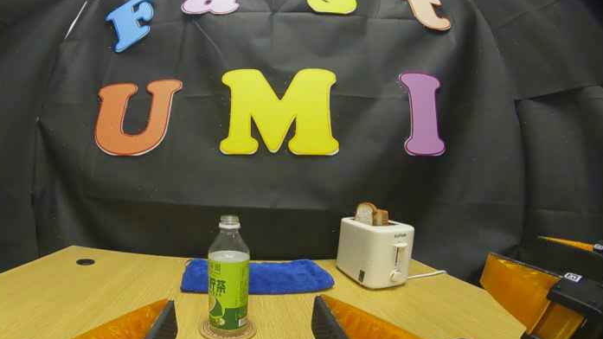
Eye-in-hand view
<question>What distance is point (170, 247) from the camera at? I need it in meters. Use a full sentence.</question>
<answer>Point (170, 247) sits 0.708 meters from the camera.</answer>
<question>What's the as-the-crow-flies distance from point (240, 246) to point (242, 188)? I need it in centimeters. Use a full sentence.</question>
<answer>distance from point (240, 246) to point (242, 188) is roughly 40.1 centimeters</answer>
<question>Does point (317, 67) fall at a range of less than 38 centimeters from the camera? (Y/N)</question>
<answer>N</answer>
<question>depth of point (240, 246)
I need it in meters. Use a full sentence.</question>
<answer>The estimated depth of point (240, 246) from the camera is 0.348 meters.</answer>
